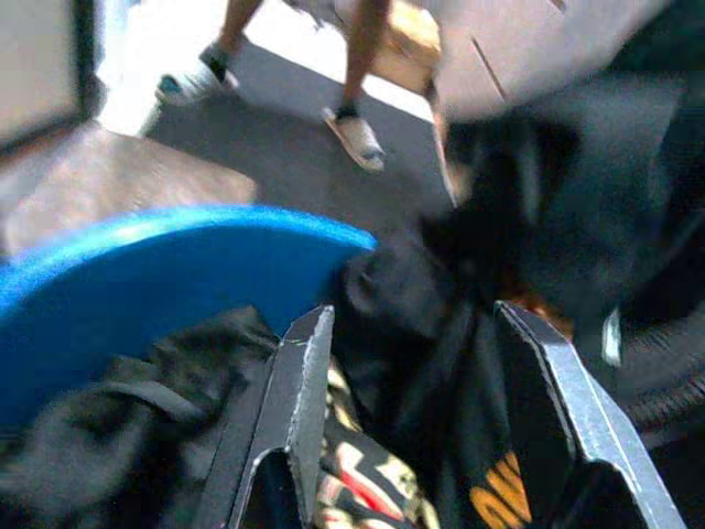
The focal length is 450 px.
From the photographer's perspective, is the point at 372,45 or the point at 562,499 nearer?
the point at 562,499

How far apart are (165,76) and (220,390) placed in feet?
3.505

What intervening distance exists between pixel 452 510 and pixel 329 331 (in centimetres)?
19.6

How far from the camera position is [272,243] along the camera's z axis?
27.0 centimetres

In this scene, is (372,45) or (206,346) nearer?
(206,346)

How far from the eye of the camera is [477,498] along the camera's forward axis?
0.246 meters

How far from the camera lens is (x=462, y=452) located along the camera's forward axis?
9.93 inches

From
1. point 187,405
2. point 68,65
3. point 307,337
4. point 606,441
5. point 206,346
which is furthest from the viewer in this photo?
point 68,65

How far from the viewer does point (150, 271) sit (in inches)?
8.93

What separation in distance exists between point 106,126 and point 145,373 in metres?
0.896

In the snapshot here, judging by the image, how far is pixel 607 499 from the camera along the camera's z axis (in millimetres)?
66

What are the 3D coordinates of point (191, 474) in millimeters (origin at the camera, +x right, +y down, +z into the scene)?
(-72, 92, 197)

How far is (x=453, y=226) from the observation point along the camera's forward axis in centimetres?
26.4

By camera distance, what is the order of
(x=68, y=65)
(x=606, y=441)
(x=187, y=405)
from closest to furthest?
(x=606, y=441) < (x=187, y=405) < (x=68, y=65)

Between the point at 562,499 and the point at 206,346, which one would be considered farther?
the point at 206,346

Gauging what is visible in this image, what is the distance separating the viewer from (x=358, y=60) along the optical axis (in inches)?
47.47

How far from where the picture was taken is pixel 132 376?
231 millimetres

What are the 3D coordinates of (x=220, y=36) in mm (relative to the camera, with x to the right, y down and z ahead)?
(-340, -575, 1127)

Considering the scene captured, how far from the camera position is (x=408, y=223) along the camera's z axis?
0.928 feet

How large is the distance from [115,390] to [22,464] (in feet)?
0.127

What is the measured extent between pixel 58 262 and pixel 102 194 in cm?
76.2

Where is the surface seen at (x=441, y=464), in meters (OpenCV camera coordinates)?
(0.049, 0.115, 0.258)

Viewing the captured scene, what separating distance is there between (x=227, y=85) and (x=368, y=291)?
1125mm
